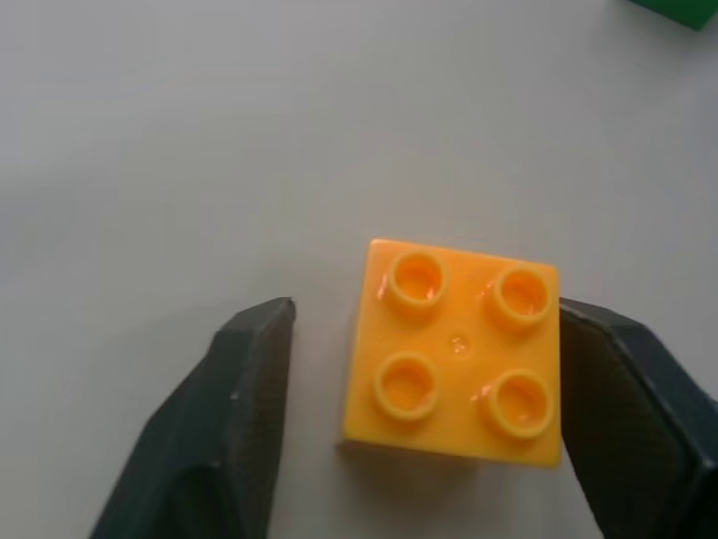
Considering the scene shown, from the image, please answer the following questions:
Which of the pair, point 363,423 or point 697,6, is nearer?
point 363,423

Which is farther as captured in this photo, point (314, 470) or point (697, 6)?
point (697, 6)

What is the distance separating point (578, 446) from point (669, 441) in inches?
1.00

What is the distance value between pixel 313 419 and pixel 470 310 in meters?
0.04

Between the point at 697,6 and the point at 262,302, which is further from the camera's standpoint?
the point at 697,6

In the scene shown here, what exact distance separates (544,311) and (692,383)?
22 mm

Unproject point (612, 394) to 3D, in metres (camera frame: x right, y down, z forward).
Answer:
(0.039, 0.019, 0.075)

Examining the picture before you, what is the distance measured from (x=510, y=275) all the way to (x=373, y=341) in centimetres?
2.5

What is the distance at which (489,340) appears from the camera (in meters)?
0.08

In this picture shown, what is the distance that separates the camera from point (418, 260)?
8.5 cm

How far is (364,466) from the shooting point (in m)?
0.09

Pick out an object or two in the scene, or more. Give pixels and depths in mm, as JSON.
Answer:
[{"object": "yellow-orange cube", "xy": [454, 351], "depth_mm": 79}]

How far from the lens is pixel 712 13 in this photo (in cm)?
14.5

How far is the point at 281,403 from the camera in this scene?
0.293 feet

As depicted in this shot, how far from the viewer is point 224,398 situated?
0.07m

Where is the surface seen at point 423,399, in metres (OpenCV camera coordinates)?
(0.010, 0.020, 0.075)

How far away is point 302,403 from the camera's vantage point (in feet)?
0.32

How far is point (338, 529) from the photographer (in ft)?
0.29
